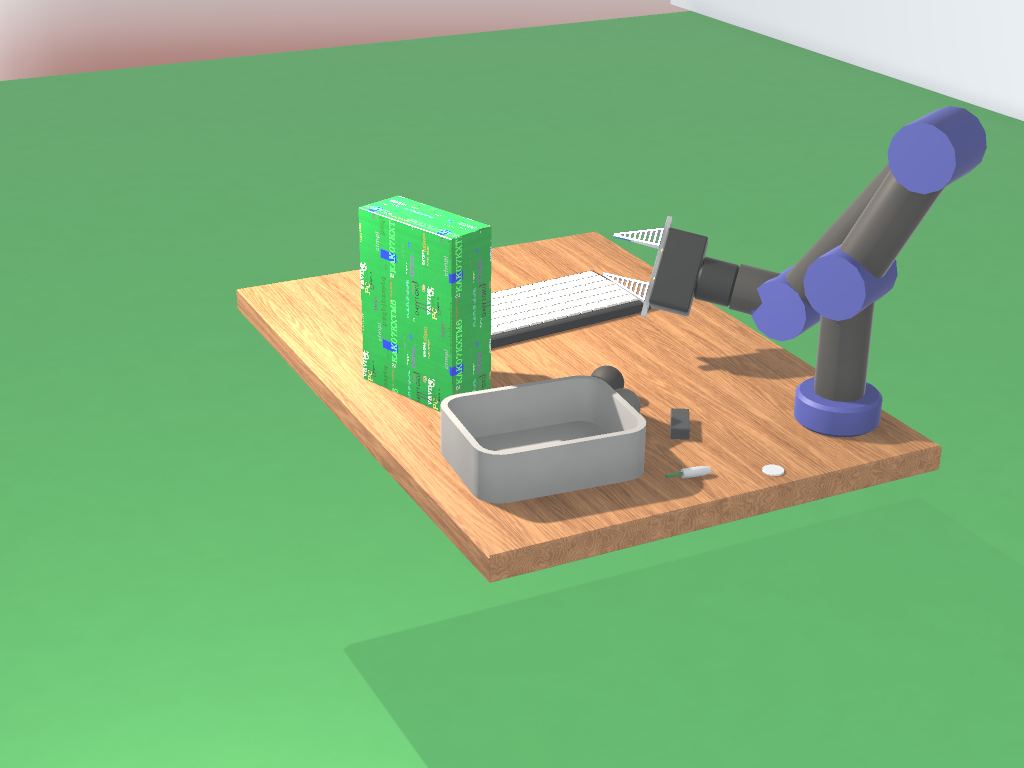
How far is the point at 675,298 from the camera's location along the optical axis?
75.58 inches

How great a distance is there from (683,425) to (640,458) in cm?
10.8

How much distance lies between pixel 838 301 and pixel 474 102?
401.9 cm

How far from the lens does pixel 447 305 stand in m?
1.789

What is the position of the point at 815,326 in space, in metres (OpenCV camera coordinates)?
(0.707, -0.134, 3.876)

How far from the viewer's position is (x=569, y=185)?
4.825 metres

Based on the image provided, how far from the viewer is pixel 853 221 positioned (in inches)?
69.33

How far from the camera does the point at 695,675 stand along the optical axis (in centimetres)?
258.8

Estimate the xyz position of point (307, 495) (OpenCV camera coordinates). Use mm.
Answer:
(-382, 208, 3106)

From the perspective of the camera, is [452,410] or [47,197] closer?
[452,410]

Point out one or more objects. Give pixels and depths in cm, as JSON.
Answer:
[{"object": "block", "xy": [679, 423], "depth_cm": 180.1}, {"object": "plug", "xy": [691, 472], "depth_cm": 171.1}]

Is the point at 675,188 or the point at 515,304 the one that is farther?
the point at 675,188

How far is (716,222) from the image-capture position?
4.541m

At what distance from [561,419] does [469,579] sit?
106.8 cm

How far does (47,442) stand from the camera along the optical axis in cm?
329.4

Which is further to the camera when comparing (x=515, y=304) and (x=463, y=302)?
(x=515, y=304)

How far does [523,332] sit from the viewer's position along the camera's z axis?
2.031m

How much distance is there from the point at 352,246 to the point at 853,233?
8.940 ft
